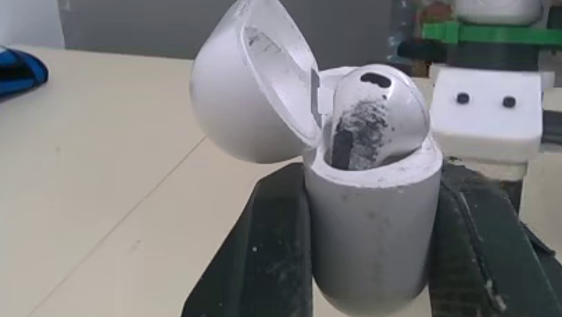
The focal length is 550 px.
- Would denying that the lid is to the right of the earbud near (x=379, y=117) be a mistake? Format: JSON
- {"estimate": "no"}
- Starting at the lid in the picture, which direction, right or left, leads horizontally to the earbud near (x=379, y=117)? Format: JSON
- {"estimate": "right"}
